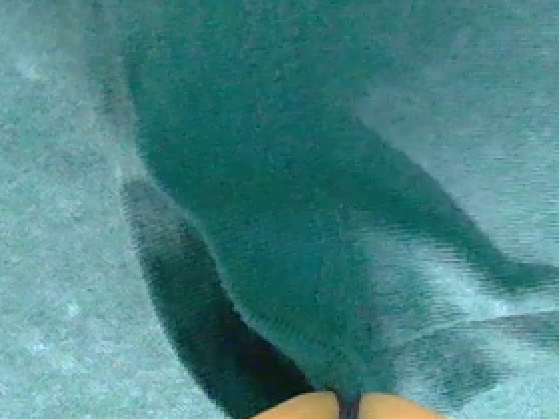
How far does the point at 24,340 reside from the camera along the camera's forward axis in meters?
0.125

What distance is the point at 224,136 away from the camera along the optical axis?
10.9 centimetres

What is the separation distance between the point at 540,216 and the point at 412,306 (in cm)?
2.5

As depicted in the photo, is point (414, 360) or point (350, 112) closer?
point (350, 112)

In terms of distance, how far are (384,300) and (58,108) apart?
5.7cm

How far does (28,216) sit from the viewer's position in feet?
0.374

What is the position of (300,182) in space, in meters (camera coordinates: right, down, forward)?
(0.003, -0.004, 0.113)

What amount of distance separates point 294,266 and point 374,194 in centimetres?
1.7

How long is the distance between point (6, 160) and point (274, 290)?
43 mm

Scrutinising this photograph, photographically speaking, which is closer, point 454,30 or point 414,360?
point 454,30

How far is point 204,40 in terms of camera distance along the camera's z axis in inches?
3.98

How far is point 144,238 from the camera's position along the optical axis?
11.7 centimetres

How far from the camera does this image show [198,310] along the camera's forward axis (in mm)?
124

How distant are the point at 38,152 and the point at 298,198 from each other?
37mm

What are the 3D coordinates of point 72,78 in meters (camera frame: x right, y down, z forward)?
(-0.027, -0.017, 0.104)

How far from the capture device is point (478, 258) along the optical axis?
0.124 m

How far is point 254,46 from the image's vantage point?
0.336 ft

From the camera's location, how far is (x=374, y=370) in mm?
131

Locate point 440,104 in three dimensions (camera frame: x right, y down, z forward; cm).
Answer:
(2.3, -1.5, 10.9)

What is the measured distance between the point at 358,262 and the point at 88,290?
4.1 centimetres
